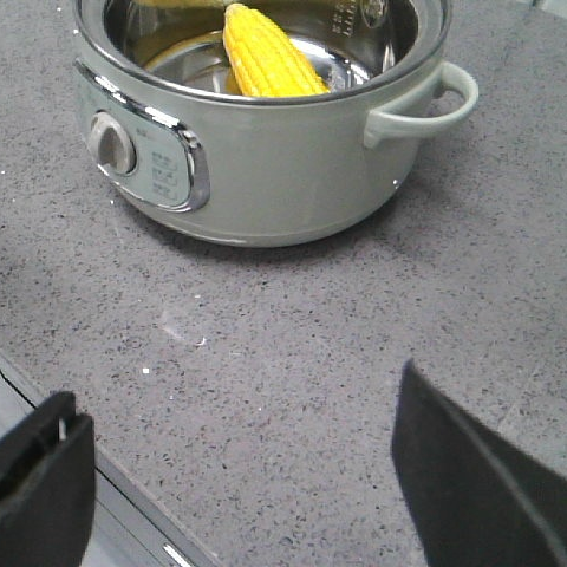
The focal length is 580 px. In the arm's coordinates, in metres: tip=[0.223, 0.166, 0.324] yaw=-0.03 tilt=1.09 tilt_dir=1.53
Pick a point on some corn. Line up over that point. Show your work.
Corn: pixel (271, 67)
Going straight down, the gripper lands: below the picture
Error right in the picture ≈ 0.026 m
Error up in the picture ≈ 0.312 m
Picture right, in the arm's axes = (cos(yaw), sin(yaw)) = (cos(-0.03), sin(-0.03)) = (1.000, -0.030)
Picture up, in the arm's axes = (-sin(yaw), cos(yaw)) = (0.030, 1.000)
Move = error right · picture right + error up · picture up = 0.026 · (1.000, -0.030) + 0.312 · (0.030, 1.000) = (0.035, 0.311) m
New position = tip + move = (0.223, 0.166) + (0.035, 0.311) = (0.258, 0.477) m
Length of the move = √(0.035² + 0.311²) = 0.313 m
Lined up before the move (within 0.02 m)? 0.313 ≥ 0.02, so no
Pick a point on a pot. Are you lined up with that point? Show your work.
Pot: pixel (228, 168)
Going straight down, the gripper lands: below the picture
Error right in the picture ≈ -0.003 m
Error up in the picture ≈ 0.211 m
Picture right, in the arm's axes = (cos(yaw), sin(yaw)) = (cos(-0.03), sin(-0.03)) = (1.000, -0.030)
Picture up, in the arm's axes = (-sin(yaw), cos(yaw)) = (0.030, 1.000)
Move = error right · picture right + error up · picture up = -0.003 · (1.000, -0.030) + 0.211 · (0.030, 1.000) = (0.003, 0.211) m
New position = tip + move = (0.223, 0.166) + (0.003, 0.211) = (0.226, 0.377) m
Length of the move = √(0.003² + 0.211²) = 0.211 m
Lined up (within 0.02 m)? 0.211 ≥ 0.02, so no
